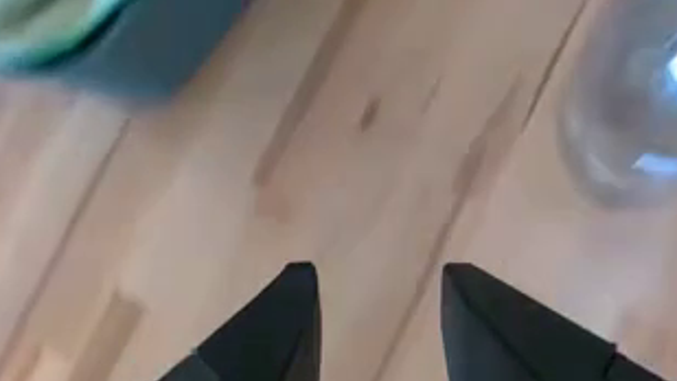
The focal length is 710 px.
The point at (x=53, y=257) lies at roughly 44.9 centimetres from the camera.
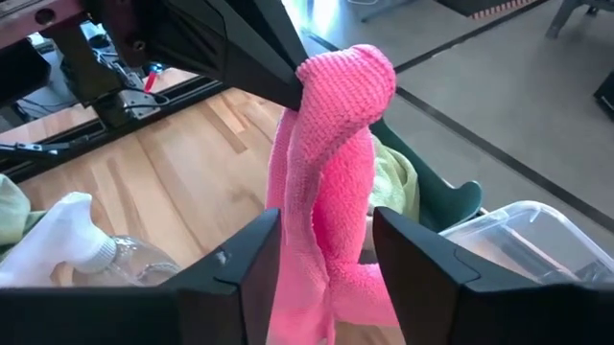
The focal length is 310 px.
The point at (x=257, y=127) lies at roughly 65.2 centimetres from the camera.
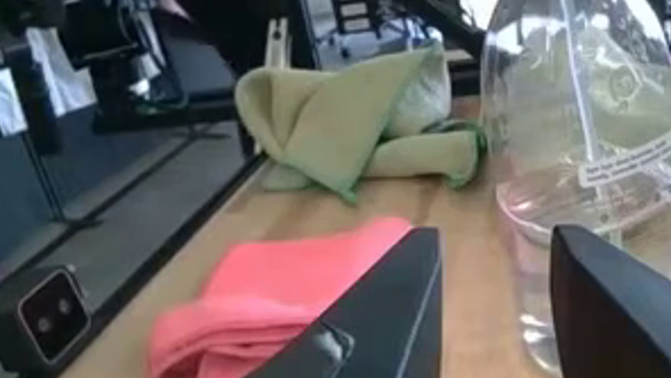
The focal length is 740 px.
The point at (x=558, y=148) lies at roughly 29.3 centimetres from the camera.
